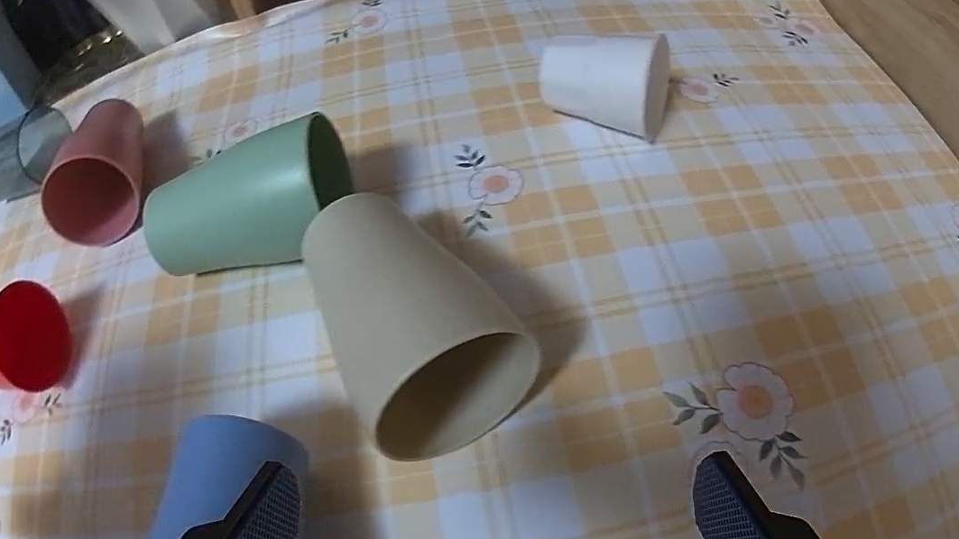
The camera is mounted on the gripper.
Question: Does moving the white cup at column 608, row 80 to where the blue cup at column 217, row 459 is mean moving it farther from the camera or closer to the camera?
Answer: closer

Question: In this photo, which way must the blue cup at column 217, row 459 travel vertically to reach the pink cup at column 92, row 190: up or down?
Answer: up

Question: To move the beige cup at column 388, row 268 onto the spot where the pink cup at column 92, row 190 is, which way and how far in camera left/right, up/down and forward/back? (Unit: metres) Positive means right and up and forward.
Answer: -0.245, +0.074, +0.109

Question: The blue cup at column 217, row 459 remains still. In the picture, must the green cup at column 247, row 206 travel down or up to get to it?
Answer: down

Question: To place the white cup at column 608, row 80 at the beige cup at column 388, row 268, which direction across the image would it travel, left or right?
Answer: left

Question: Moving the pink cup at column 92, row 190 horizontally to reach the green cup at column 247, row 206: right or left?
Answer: right

